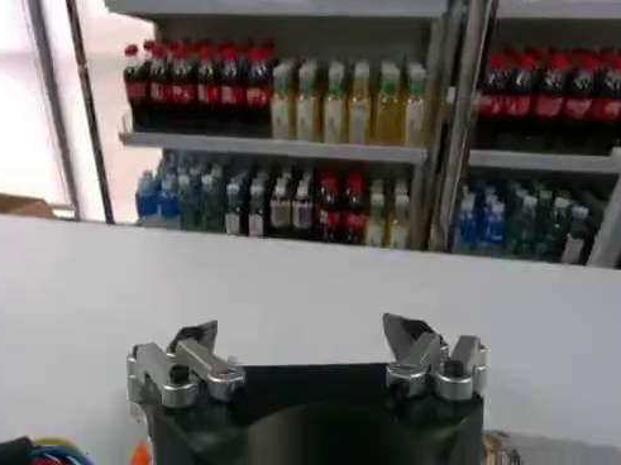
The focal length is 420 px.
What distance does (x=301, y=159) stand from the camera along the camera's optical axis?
1408mm

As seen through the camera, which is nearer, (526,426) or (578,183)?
(526,426)

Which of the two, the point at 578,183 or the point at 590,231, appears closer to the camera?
the point at 590,231

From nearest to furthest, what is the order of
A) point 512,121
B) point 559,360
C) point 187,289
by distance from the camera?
point 559,360 → point 187,289 → point 512,121

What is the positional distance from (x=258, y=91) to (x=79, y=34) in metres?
0.475

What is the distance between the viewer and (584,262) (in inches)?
48.06

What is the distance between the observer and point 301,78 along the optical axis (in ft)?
3.710

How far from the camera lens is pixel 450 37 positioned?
0.993 meters

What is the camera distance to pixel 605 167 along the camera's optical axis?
3.486 ft

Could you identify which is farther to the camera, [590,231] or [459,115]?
[590,231]

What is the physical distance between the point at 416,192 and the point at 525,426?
1.071m

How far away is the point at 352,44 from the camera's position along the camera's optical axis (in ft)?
4.531

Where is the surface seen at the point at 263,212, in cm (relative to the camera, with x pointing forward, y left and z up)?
(128.5, 14.5, 6.0)

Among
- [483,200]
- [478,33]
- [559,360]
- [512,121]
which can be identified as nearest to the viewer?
[559,360]

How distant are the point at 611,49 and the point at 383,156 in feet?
2.542

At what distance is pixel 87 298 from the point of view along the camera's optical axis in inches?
14.21

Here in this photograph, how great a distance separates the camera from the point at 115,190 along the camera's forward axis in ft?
6.594

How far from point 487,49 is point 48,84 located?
179.9 centimetres

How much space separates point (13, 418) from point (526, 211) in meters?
1.222

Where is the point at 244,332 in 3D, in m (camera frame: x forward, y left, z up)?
(0.329, 0.053, -0.080)

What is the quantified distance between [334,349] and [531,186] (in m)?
1.178

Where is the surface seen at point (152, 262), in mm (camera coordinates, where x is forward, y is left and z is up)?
(422, 163, -30)

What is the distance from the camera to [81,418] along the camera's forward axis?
24.8 centimetres
